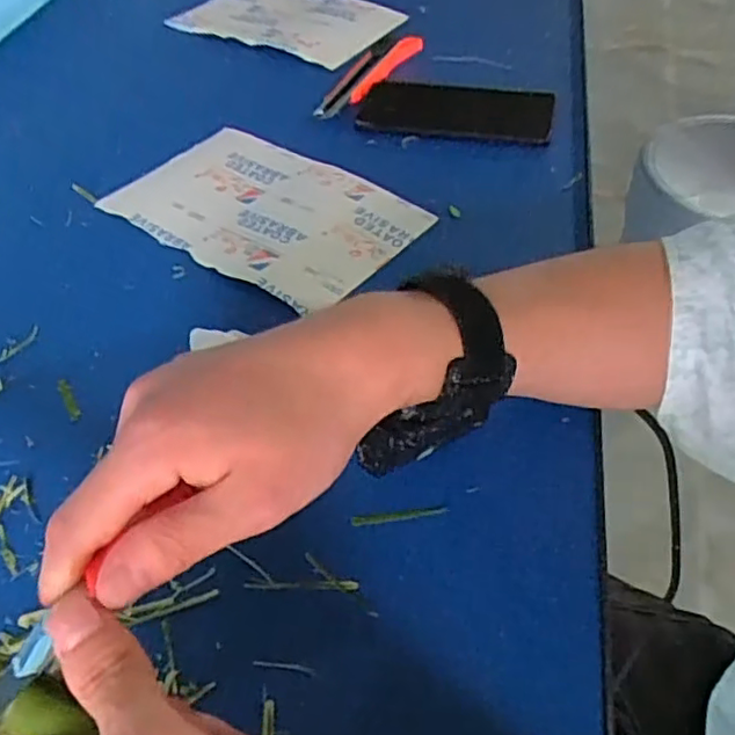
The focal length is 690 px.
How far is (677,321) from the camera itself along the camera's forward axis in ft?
1.093

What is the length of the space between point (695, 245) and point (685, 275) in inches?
0.89

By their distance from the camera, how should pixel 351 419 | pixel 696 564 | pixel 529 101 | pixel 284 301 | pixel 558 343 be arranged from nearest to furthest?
pixel 351 419 → pixel 558 343 → pixel 284 301 → pixel 529 101 → pixel 696 564

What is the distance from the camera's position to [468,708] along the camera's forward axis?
0.294 meters

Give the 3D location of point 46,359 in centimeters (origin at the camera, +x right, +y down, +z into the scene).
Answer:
(-20.2, -0.4, 43.5)

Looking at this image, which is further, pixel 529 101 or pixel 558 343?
pixel 529 101

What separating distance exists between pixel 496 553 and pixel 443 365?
0.107 m

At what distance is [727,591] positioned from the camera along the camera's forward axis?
1250mm

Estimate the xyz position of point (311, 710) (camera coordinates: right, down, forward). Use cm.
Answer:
(-2.4, 14.4, 28.6)

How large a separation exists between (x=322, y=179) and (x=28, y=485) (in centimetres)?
31.0

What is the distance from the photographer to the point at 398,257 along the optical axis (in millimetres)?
493

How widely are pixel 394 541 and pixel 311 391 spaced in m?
0.111

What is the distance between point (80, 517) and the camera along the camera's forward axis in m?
0.245

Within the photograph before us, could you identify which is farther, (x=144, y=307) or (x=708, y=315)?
(x=144, y=307)

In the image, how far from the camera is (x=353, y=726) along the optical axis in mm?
285

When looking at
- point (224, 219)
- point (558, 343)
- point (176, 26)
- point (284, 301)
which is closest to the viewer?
point (558, 343)

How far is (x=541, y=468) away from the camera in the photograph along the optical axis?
35.4 centimetres

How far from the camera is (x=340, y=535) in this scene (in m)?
0.337

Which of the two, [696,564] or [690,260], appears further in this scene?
[696,564]

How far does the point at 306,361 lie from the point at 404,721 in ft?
0.519

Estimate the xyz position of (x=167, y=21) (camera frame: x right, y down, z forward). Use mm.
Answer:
(-228, -392, 799)

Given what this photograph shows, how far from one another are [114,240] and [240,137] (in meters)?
0.158

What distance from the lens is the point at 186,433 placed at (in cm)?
24.7
